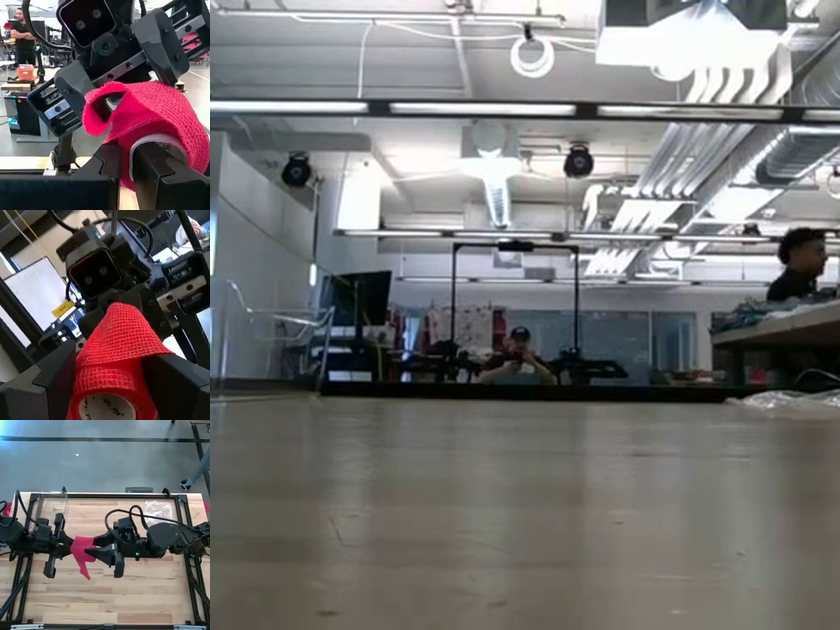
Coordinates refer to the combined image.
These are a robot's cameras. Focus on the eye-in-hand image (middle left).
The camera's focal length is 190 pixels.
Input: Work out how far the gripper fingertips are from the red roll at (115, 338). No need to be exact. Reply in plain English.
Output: The gap between the jaw tips and the red roll at (115, 338) is about 0.01 metres.
